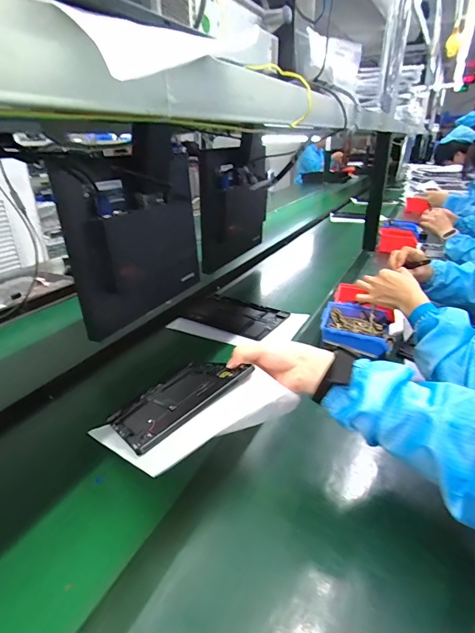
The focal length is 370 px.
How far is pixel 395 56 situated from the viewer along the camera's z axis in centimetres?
98.1

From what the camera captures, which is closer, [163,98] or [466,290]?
[163,98]

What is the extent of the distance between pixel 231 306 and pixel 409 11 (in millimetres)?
856

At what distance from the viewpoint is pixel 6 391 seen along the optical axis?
0.864 m

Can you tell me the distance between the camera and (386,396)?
37.9 centimetres

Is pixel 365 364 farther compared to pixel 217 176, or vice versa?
pixel 217 176

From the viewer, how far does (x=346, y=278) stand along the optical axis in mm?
1086

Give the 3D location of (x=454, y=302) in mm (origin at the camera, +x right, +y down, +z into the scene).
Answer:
(465, -30, 788)

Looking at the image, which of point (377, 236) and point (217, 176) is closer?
point (217, 176)

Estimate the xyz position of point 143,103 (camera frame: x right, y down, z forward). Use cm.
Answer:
(-7.0, -16.0, 27.6)

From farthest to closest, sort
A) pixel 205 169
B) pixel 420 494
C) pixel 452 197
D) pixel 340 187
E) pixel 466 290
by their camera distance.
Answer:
pixel 340 187, pixel 452 197, pixel 205 169, pixel 466 290, pixel 420 494

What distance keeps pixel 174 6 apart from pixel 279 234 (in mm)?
1338

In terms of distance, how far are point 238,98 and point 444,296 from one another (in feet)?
1.988

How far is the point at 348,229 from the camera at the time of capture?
1.460m

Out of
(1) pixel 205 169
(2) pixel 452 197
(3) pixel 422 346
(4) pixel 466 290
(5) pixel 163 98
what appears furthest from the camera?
(2) pixel 452 197

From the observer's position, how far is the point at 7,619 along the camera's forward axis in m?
0.382

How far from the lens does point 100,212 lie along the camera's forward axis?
658mm

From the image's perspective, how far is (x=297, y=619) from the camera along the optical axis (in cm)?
33.7

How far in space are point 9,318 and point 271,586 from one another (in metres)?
0.889

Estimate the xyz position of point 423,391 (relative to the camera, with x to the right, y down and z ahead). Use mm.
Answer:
(199, 80, 394)

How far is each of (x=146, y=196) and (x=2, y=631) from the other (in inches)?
26.53

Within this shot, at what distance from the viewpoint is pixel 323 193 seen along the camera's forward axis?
2.209m

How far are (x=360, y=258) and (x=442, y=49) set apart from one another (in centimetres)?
76.3
